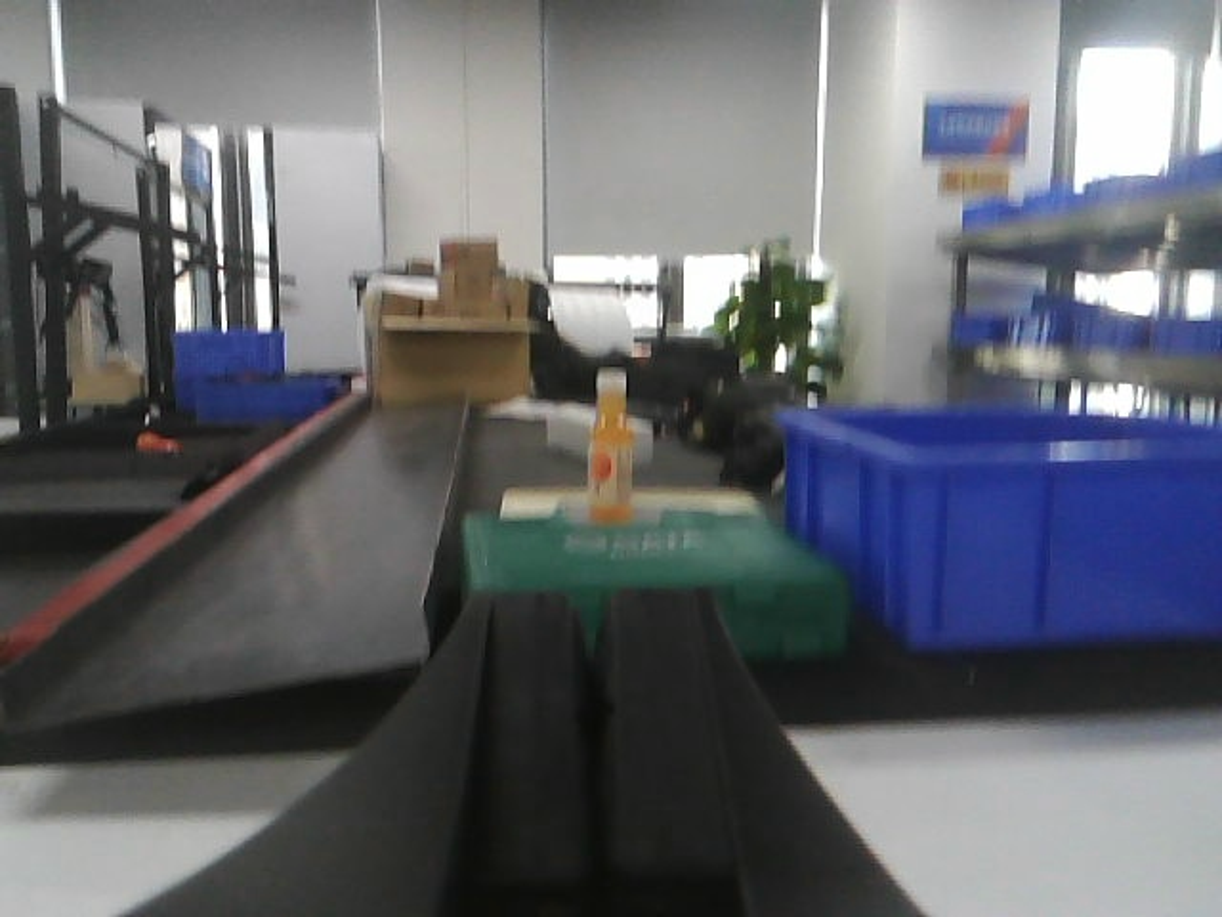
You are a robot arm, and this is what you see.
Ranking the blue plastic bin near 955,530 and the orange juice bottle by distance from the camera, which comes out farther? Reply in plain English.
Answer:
Of the blue plastic bin near 955,530 and the orange juice bottle, the more remote from the camera is the orange juice bottle.
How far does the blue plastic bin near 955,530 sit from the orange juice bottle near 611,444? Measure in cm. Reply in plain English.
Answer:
A string stretched from the orange juice bottle near 611,444 to the blue plastic bin near 955,530 would measure 52.5 cm.
